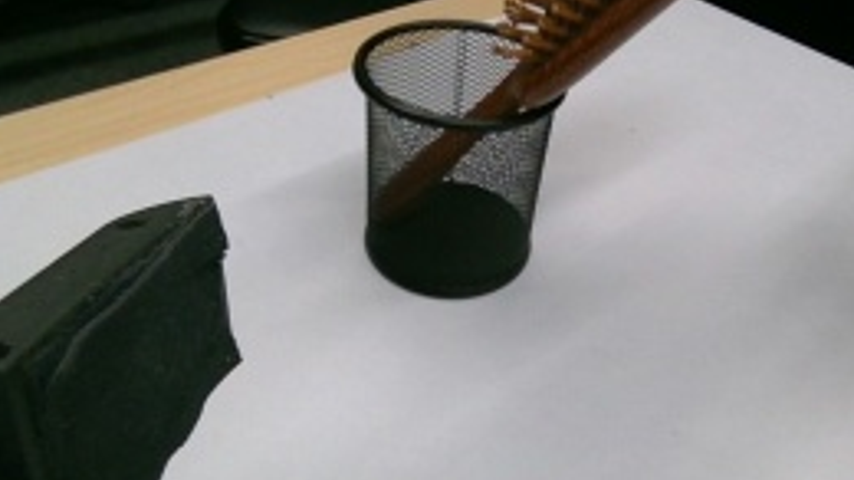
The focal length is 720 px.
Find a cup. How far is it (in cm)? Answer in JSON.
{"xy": [458, 156], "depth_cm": 28.2}
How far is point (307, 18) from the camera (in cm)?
99.3
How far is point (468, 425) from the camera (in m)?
0.284
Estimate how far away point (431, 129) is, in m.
0.274
